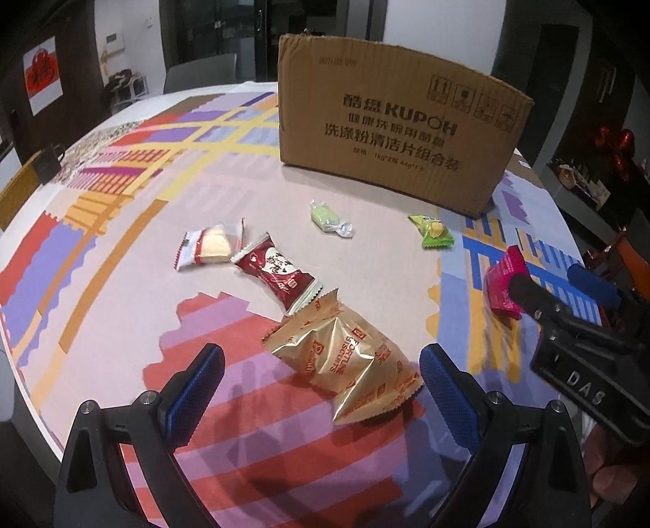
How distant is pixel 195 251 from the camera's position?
17.8 cm

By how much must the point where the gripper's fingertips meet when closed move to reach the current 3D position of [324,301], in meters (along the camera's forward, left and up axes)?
(0.019, -0.002, 0.019)

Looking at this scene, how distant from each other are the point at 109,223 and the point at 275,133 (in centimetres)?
26.2

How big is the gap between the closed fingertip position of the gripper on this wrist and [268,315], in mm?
49

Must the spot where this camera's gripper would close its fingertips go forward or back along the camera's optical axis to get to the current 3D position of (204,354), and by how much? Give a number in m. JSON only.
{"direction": "back", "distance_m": 0.036}

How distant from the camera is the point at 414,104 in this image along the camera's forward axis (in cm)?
16.4

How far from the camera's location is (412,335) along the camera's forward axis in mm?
159

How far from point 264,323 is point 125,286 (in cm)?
13.5

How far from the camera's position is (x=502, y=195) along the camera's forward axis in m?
0.276

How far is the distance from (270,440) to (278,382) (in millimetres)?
36

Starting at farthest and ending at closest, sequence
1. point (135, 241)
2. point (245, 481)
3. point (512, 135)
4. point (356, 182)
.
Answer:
1. point (356, 182)
2. point (135, 241)
3. point (512, 135)
4. point (245, 481)

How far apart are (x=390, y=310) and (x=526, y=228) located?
0.797 ft

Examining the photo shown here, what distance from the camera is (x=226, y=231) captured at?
19.3cm

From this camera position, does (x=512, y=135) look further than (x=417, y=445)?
Yes

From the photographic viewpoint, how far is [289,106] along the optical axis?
20.1 cm

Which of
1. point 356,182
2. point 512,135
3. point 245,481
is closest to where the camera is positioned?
point 245,481

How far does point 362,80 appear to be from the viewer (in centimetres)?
16.0

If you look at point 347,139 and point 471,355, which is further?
point 347,139

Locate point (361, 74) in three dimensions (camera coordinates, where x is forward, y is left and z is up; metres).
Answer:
(0.156, -0.033, 0.168)

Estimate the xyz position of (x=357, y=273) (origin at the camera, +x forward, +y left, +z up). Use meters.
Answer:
(0.186, -0.027, 0.002)

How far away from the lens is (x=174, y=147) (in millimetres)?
312

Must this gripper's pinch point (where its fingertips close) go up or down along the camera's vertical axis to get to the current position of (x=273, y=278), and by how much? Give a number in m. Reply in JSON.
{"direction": "up", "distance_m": 0.033}

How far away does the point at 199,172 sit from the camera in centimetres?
26.3

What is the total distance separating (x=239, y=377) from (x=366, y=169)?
21.9 cm

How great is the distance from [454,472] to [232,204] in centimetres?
28.5

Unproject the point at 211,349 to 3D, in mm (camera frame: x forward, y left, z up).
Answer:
(99, 48, -32)

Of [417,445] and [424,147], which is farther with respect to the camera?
[424,147]
